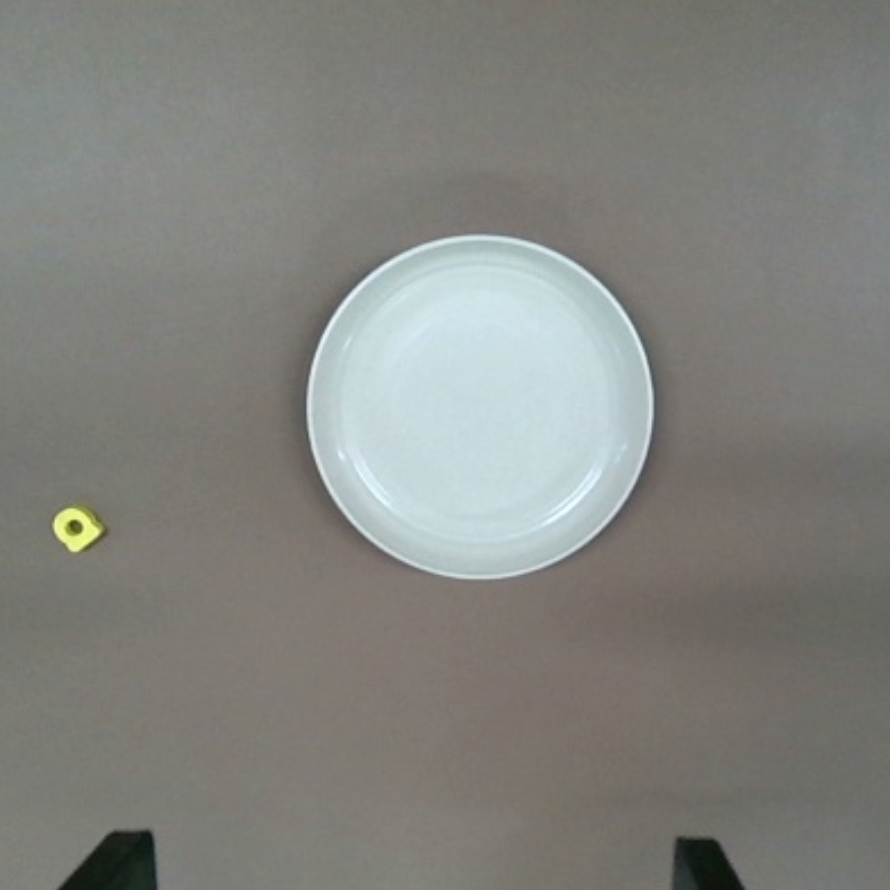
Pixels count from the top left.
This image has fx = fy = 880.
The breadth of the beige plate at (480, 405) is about 0.20 m.
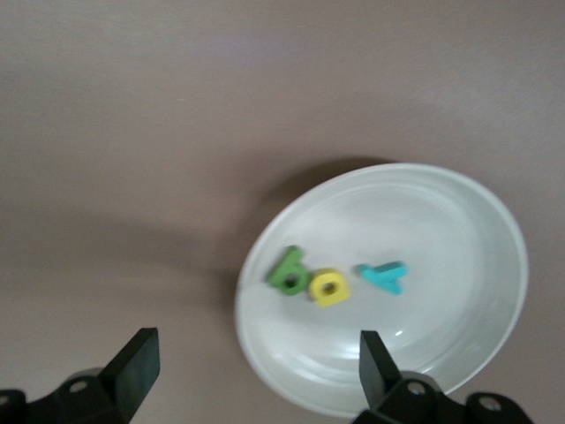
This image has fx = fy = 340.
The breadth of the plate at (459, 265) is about 0.20 m.
